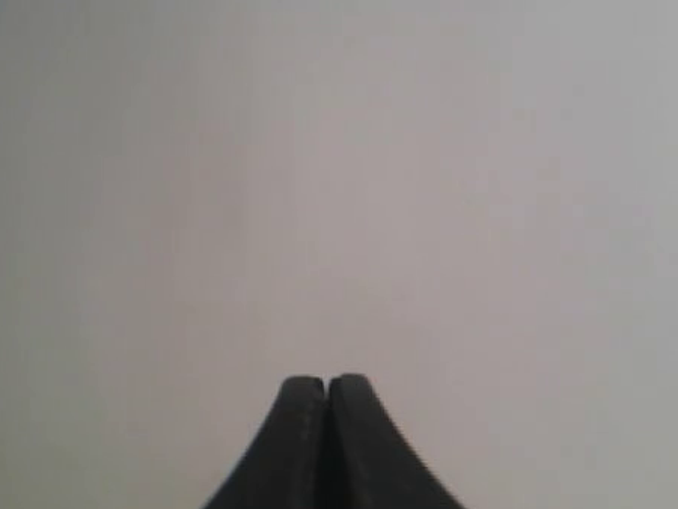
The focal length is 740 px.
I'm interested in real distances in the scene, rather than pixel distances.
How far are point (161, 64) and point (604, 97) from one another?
47.4cm

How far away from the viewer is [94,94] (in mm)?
860

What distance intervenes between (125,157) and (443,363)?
43.3 cm

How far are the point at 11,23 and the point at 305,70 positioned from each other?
14.65 inches

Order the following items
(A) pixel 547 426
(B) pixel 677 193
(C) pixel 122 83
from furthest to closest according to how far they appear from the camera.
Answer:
(C) pixel 122 83 → (A) pixel 547 426 → (B) pixel 677 193

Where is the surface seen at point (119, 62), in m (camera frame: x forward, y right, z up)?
(0.845, -0.253, 0.222)

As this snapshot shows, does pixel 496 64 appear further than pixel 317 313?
No

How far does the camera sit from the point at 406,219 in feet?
2.568

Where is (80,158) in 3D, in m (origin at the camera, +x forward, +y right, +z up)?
(0.880, -0.310, 0.115)

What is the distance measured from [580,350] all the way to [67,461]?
652 mm

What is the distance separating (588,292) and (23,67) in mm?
689

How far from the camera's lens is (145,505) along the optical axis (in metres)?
0.943

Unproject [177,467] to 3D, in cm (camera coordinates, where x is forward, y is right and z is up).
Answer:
(92.0, -19.9, -26.1)

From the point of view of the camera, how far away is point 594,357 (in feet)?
2.465

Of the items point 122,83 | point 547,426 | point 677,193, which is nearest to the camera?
point 677,193

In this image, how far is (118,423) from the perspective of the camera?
936 millimetres

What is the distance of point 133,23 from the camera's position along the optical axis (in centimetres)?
83.3

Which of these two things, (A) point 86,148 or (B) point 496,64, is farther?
(A) point 86,148

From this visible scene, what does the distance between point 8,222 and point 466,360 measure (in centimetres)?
58.6

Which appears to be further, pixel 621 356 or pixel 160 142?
pixel 160 142

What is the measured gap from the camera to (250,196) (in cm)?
83.0

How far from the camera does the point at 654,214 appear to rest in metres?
0.716

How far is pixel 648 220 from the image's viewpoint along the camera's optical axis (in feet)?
2.358
